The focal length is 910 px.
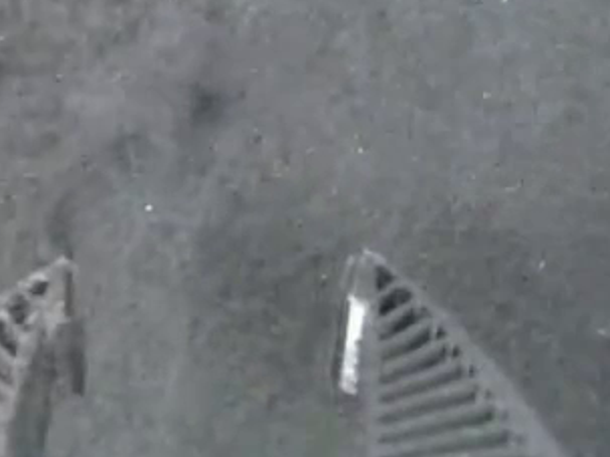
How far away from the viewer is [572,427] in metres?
0.152

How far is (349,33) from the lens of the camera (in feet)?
0.498

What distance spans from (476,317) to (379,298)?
0.031 metres

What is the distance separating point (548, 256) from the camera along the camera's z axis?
0.501 ft

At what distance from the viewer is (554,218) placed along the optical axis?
15.3 cm

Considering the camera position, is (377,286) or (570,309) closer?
(377,286)

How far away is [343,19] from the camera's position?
0.152m

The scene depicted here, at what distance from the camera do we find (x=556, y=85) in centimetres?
15.3

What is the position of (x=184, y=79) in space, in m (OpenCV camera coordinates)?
(-0.020, -0.025, 0.151)

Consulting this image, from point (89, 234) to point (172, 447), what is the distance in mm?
37

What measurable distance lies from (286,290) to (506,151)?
41 mm

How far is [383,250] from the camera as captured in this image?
0.152 m

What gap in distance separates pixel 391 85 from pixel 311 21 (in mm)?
17

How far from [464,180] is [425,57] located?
0.068 ft

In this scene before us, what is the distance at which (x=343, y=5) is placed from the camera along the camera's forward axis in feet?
0.498

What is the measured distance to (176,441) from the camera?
149mm

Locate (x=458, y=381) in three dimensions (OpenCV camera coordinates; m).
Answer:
(0.018, 0.018, 0.114)

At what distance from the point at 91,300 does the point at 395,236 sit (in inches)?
2.00

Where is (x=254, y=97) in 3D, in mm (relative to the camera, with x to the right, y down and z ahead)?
(-8, -22, 151)

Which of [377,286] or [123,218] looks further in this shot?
[123,218]
